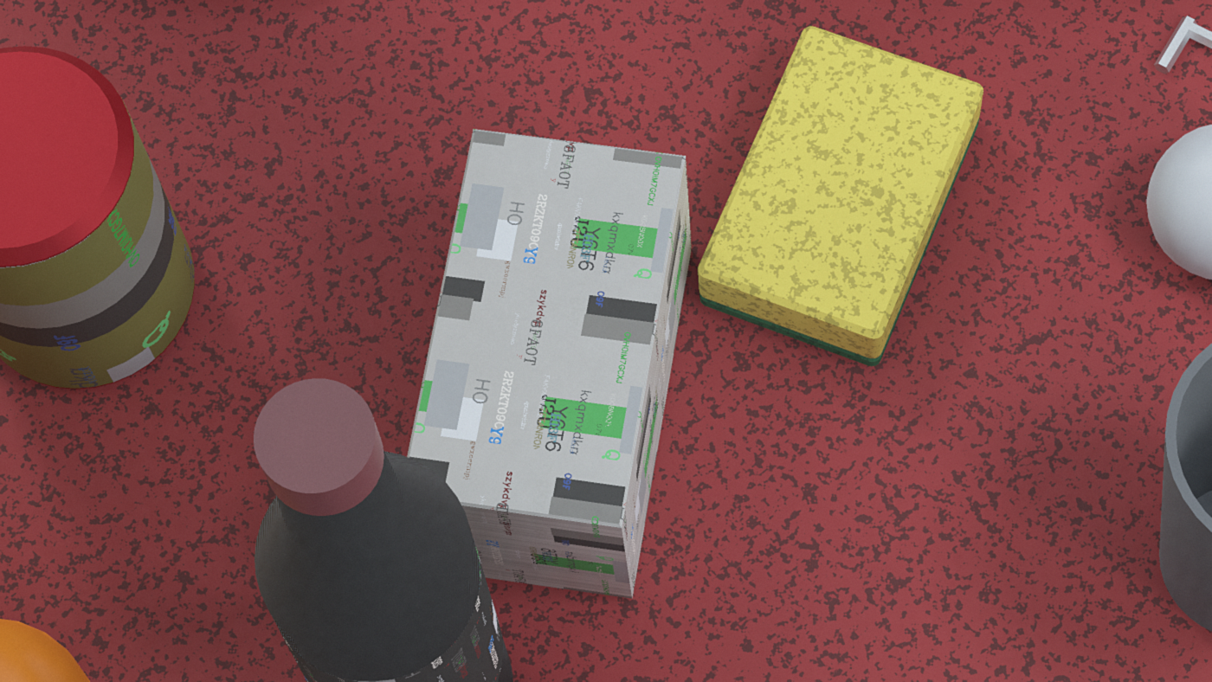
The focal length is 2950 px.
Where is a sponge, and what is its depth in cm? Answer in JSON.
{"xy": [840, 196], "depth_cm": 96.1}
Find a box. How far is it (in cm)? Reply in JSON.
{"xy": [556, 354], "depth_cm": 89.6}
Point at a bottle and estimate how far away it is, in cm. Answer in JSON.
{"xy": [367, 551], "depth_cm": 76.0}
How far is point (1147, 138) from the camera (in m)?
0.993
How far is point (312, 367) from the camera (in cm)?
97.7
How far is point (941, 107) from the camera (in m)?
0.971
